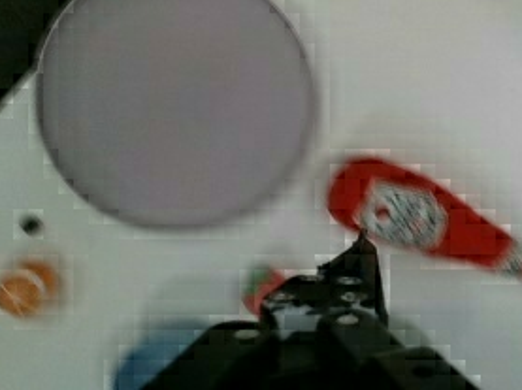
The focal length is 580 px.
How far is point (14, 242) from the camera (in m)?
0.547
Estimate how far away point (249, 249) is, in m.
0.548
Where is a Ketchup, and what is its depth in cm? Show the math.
Location: (423, 223)
Edge pixels: (418, 252), (444, 187)
Span in pixels = sqrt((444 - 418)^2 + (252 - 187)^2) = 70 px
Actual span: about 6.2 cm
Distance = focal length * actual span / span in pixels = 580 * 6.2 / 70 = 51.4 cm
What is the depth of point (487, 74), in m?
0.559
